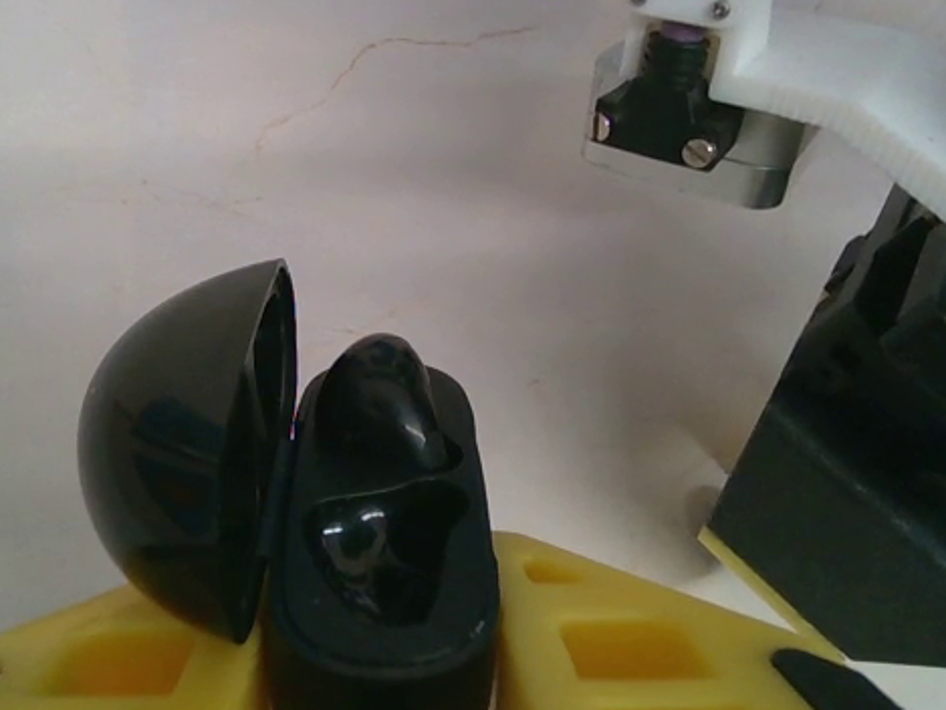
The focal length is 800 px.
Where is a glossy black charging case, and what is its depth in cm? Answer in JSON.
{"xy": [358, 497], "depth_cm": 7.7}
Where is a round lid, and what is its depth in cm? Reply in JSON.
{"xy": [188, 410], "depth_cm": 6.6}
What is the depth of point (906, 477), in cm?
13.3
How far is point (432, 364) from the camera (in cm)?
20.9
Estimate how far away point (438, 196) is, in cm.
24.1
